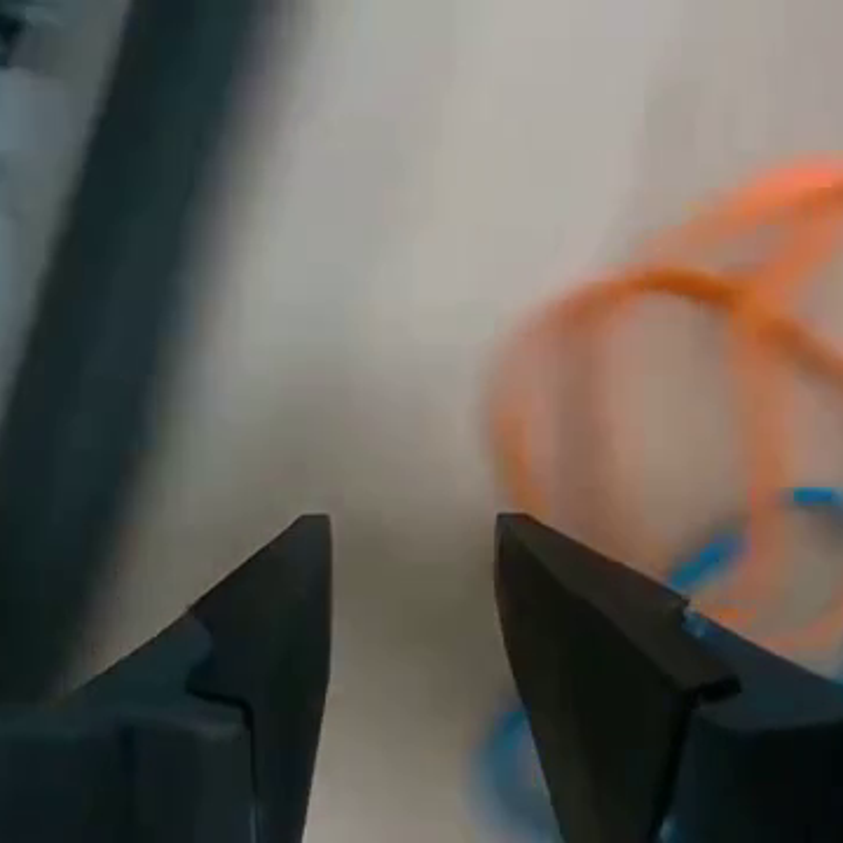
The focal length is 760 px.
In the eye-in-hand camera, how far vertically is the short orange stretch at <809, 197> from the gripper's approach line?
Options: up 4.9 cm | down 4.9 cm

up 4.9 cm

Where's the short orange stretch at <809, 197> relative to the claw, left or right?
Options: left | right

right

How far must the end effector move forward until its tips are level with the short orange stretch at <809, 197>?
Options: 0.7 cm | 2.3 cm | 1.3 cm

2.3 cm

